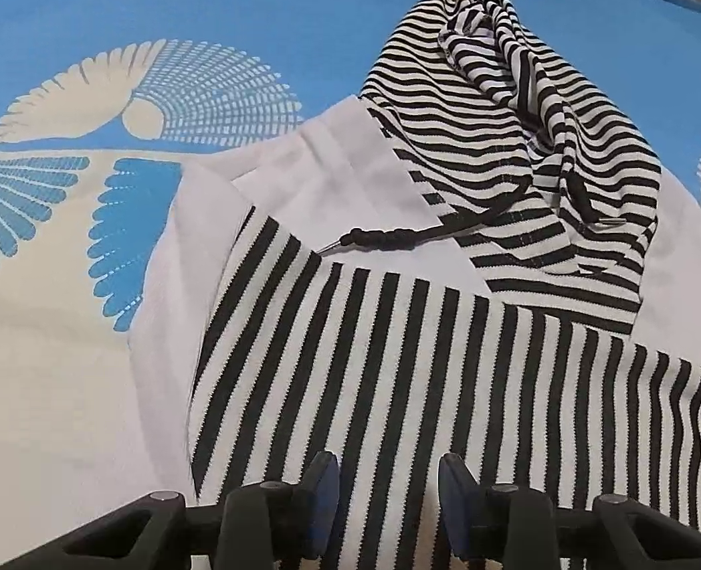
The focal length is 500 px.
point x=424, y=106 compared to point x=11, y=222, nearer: point x=11, y=222
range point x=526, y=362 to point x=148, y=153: 10.9 in
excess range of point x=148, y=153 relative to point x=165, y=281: 2.9 in
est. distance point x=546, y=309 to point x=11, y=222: 13.6 in
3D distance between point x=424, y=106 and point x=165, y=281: 8.6 in
